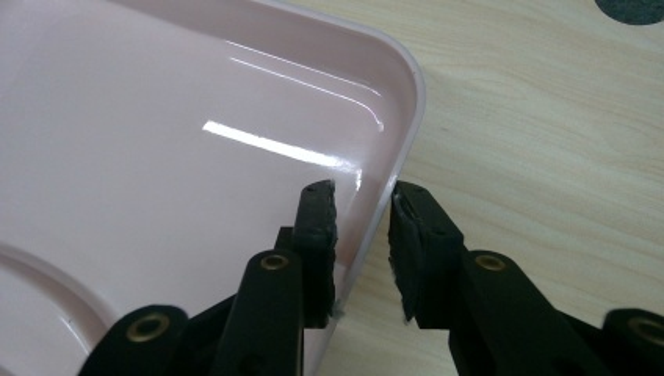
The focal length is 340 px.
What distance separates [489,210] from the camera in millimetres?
192

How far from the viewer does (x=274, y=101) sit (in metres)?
0.189

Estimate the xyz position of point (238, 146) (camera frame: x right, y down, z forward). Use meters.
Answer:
(-0.051, -0.023, 0.188)

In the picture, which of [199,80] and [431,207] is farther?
[199,80]

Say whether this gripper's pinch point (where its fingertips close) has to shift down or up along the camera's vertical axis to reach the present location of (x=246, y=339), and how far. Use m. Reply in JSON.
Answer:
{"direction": "down", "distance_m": 0.017}

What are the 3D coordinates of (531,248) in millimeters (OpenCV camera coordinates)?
(110, 33, 186)

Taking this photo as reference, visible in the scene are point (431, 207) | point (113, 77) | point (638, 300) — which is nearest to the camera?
point (431, 207)

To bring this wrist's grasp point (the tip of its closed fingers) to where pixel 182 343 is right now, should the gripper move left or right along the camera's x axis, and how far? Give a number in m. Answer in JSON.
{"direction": "left", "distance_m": 0.034}

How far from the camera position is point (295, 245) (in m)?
0.081

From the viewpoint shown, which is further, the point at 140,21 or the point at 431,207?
the point at 140,21

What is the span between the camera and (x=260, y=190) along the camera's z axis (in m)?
0.185

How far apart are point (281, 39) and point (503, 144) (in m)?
0.137

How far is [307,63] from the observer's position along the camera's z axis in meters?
0.185

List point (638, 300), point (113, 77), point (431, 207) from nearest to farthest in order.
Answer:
1. point (431, 207)
2. point (638, 300)
3. point (113, 77)

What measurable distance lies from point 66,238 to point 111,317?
2.03 inches

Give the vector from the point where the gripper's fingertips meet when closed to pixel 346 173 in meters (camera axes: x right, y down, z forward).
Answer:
(-0.001, -0.014, 0.069)

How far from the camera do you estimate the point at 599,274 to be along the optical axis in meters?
0.179

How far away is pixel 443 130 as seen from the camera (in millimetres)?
200

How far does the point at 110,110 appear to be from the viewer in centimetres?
19.6

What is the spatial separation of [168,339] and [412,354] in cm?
16.9

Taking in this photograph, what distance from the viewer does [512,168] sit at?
0.192 metres

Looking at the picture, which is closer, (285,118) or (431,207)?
(431,207)

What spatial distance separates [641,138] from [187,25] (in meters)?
0.259

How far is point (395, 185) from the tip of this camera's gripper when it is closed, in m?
0.016

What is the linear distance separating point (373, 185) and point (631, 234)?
13.9 centimetres

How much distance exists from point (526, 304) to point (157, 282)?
7.16 inches

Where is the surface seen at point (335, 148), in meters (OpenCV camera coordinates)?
(0.002, -0.021, 0.184)
